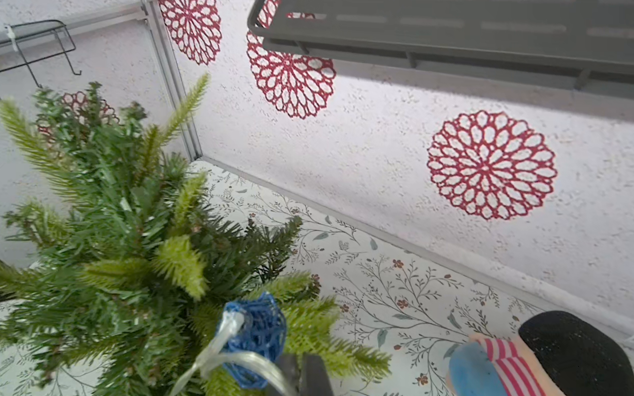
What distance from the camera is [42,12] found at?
1.980ft

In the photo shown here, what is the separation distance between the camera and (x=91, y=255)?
0.23 metres

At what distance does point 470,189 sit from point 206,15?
1.954ft

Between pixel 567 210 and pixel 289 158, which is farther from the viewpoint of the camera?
pixel 289 158

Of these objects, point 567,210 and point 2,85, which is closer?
point 567,210

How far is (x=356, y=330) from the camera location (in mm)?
510

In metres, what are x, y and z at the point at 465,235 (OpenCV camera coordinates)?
(0.253, 0.059, 0.593)

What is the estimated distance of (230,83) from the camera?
744 mm

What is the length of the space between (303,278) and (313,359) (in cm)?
17.0

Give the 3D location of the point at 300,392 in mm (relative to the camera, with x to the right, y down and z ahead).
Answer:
(-4, 43, 81)

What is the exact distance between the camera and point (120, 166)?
21.9cm

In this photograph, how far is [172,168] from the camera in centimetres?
23.8

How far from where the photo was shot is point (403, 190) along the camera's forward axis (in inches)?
24.45

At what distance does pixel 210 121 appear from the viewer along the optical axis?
869mm

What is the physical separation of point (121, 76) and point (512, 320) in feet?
2.93

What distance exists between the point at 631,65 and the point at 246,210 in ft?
2.07

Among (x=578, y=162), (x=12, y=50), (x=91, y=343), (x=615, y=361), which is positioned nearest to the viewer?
(x=91, y=343)
